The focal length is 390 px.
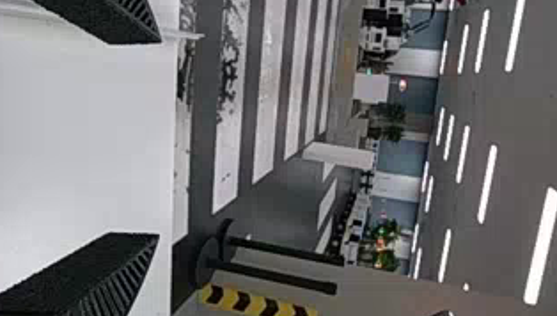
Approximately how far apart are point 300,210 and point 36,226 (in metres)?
5.079

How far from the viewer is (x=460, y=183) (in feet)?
26.182

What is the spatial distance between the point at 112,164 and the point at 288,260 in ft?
9.079

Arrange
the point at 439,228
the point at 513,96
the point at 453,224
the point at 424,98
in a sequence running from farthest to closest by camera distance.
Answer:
1. the point at 424,98
2. the point at 439,228
3. the point at 453,224
4. the point at 513,96

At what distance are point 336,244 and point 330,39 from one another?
5268 mm

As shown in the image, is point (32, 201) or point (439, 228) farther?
point (439, 228)

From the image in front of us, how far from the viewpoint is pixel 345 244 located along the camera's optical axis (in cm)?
944.8

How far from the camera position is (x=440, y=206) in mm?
9694

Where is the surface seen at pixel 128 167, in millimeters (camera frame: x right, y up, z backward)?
(-202, -13, -530)

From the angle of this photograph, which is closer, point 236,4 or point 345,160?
point 236,4

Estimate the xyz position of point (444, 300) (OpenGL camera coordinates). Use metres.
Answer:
(1.152, -0.992, -2.660)

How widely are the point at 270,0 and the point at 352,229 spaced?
7.810 meters

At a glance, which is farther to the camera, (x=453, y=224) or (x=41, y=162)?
(x=453, y=224)

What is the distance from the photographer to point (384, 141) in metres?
14.011

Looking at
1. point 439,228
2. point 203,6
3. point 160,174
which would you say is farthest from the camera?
point 439,228

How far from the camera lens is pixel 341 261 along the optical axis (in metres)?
2.744

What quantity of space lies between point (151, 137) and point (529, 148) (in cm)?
494.0

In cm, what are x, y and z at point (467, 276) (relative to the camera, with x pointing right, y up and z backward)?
(314.1, -196.2, -633.1)

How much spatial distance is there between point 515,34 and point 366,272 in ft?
14.943

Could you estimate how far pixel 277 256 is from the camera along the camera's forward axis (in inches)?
124.83

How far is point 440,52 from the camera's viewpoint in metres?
12.742

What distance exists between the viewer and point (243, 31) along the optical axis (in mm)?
2651

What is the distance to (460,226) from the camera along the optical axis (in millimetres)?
7327
